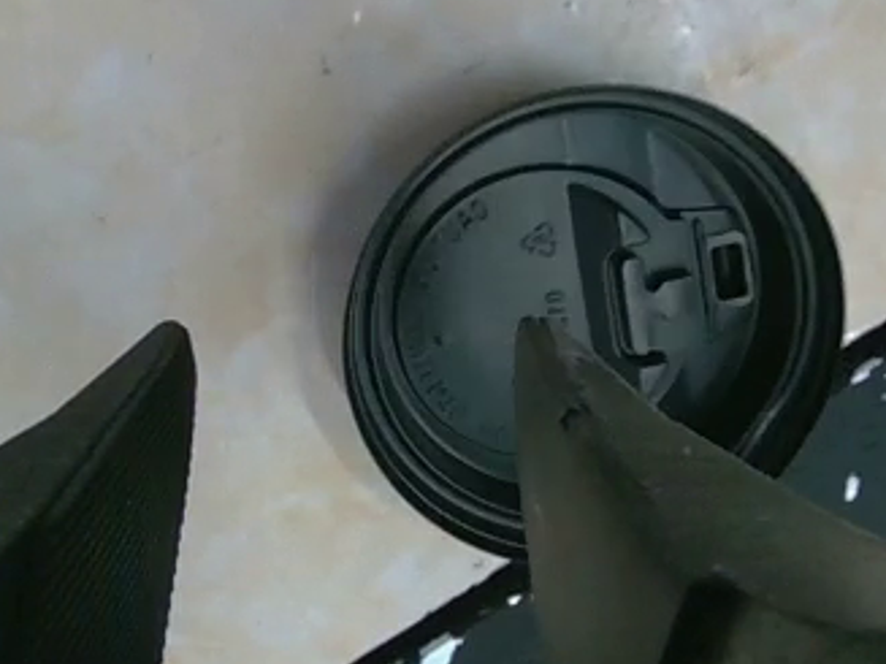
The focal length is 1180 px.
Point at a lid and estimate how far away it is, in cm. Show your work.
Pixel: (608, 215)
Edges: (348, 384), (827, 228)
Span in pixels = √((827 − 348)² + (384 − 228)²) = 504 px
Real span ≈ 9.0 cm
Distance = focal length × real span ÷ span in pixels = 1180 × 9.0 ÷ 504 = 21.1 cm
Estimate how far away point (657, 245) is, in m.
0.213
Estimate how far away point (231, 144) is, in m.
0.215
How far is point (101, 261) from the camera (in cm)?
21.5
